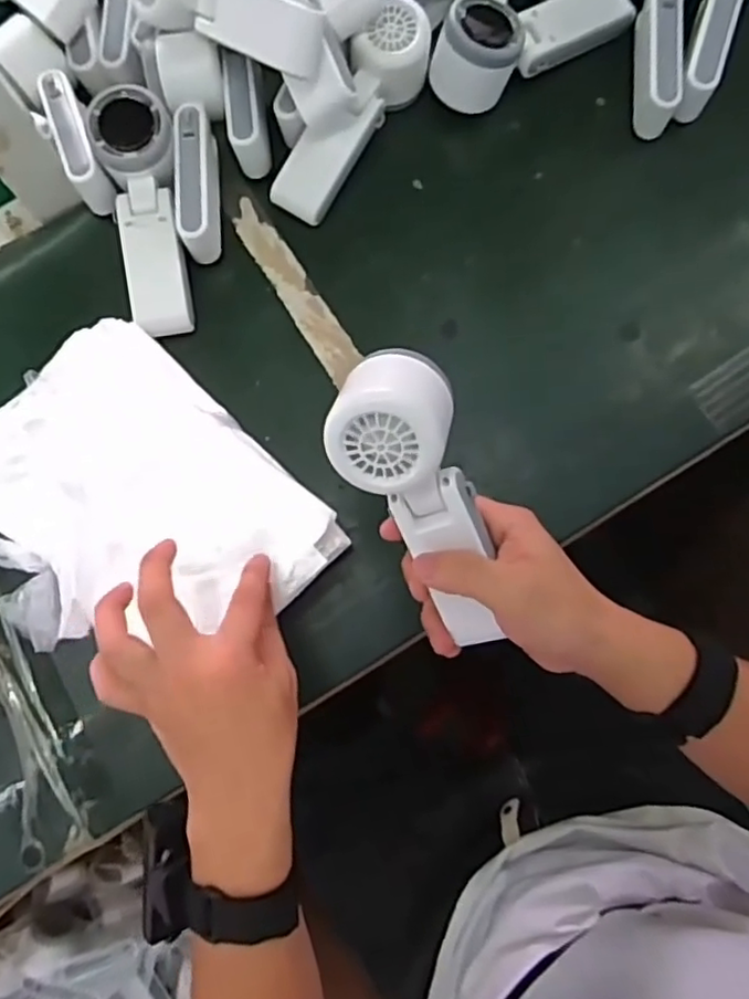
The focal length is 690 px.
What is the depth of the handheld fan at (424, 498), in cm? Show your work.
Edge pixels: (378, 350), (459, 646)
Real size ≈ 15.8 cm
Size in the image = sqrt((459 - 378)^2 + (646 - 350)^2) = 307 px
Depth = focal length * real size / size in the image = 690 * 15.8 / 307 = 35.5 cm
